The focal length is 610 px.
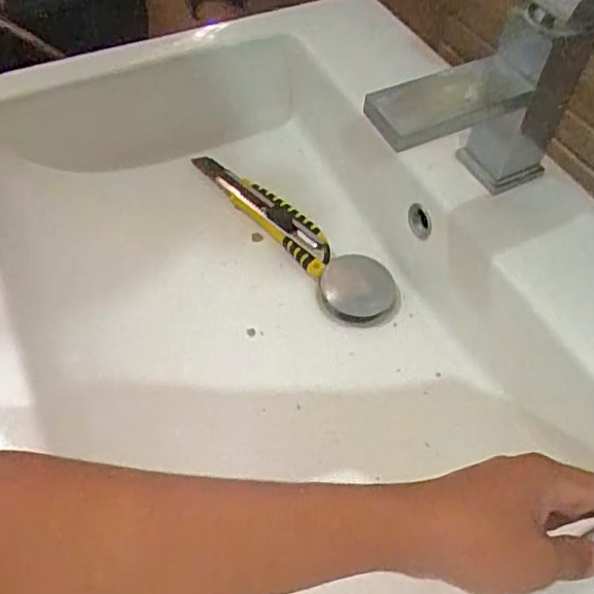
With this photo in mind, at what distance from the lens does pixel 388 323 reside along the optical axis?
530 mm

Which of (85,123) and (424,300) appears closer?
(424,300)

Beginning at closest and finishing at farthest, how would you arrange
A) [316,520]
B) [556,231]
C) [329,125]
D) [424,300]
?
[316,520], [556,231], [424,300], [329,125]

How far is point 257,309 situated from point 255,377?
72 mm

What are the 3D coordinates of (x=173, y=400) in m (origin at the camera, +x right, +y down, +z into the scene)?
(-0.091, 0.076, 0.451)

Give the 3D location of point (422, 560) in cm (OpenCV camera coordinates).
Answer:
(5.7, 12.0, 28.3)

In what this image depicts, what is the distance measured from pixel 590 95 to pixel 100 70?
424 millimetres

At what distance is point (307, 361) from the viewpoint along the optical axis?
0.501 m

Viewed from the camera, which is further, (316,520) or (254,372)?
(254,372)

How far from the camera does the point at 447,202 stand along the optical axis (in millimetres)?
488

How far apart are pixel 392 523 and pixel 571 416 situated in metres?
0.192

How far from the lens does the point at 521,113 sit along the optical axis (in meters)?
0.417

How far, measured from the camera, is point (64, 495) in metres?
0.263

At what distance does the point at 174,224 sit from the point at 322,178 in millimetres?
150

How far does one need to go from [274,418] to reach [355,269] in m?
0.161

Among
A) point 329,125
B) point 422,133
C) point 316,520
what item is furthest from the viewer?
point 329,125

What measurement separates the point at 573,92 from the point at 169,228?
357mm

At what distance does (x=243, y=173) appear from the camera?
2.149 ft

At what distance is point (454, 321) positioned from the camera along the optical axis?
0.494 m

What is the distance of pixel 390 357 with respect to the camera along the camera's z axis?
0.512 m

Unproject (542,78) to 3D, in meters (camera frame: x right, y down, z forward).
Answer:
(0.162, -0.145, 0.397)

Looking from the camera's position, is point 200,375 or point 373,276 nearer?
point 200,375

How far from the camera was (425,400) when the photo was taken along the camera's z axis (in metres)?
0.488
